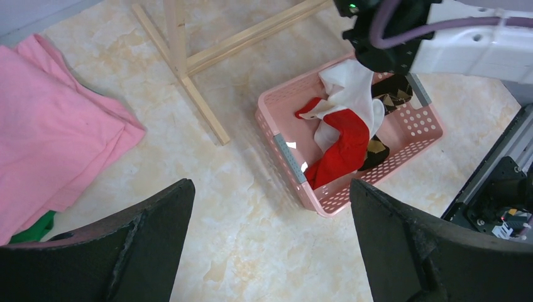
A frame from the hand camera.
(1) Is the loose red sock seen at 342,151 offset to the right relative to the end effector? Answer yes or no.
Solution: yes
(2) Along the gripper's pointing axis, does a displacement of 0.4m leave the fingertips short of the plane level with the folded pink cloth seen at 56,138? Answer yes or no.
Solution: no
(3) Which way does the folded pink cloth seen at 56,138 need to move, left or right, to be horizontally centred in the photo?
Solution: right
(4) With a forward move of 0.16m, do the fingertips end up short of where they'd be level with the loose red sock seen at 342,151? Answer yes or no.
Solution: yes
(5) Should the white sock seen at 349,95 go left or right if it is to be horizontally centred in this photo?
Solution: left
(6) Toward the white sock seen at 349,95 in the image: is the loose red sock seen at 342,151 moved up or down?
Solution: up
